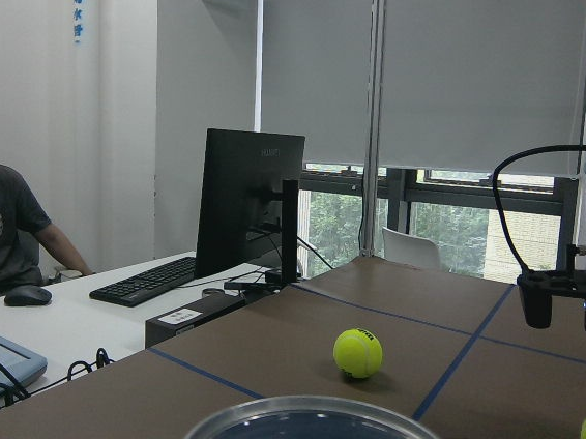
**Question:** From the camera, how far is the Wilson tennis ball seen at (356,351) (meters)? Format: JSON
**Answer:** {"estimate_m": 0.658}

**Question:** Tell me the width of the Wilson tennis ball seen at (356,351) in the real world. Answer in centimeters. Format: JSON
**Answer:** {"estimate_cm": 6.8}

